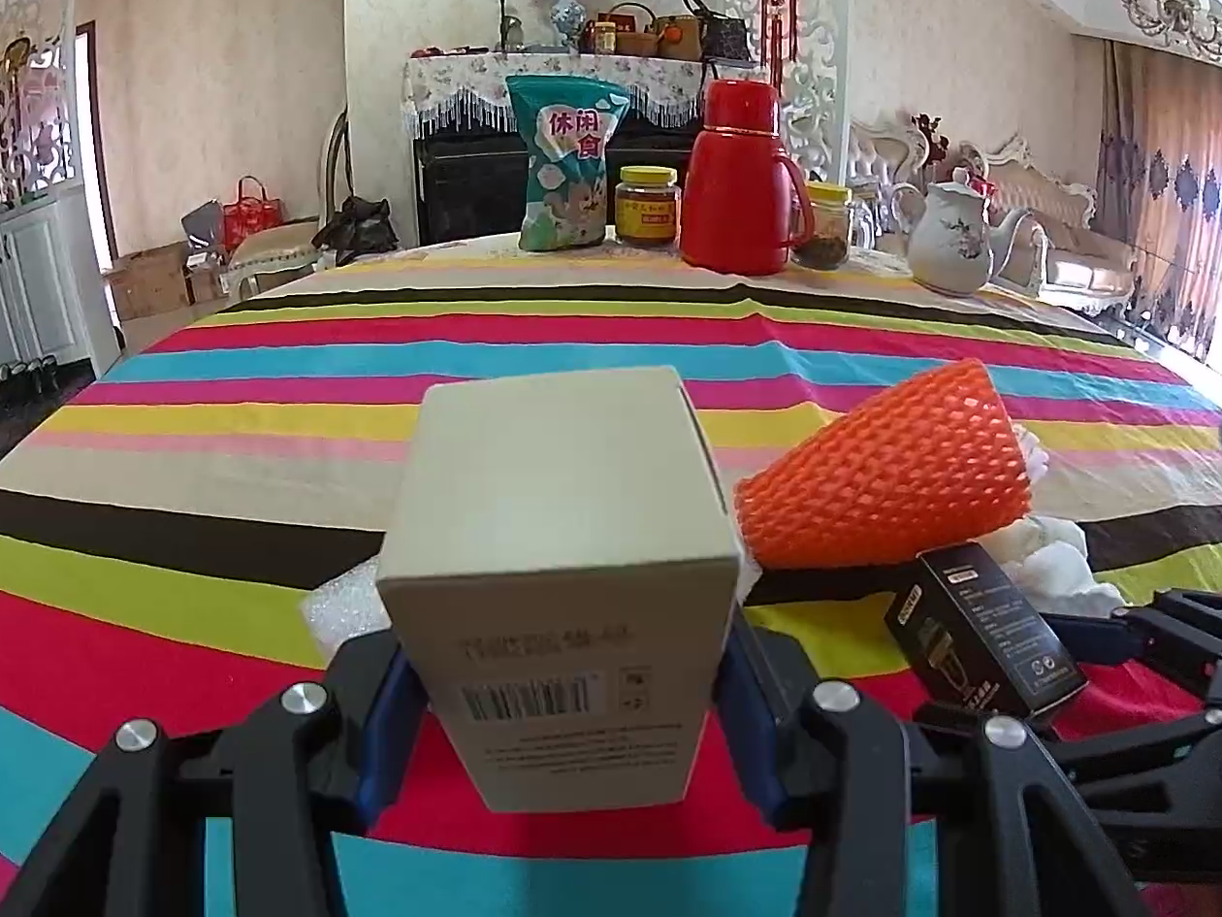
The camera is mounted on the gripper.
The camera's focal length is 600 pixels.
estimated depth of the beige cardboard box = 7.8 centimeters
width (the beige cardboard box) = 5.0 centimeters
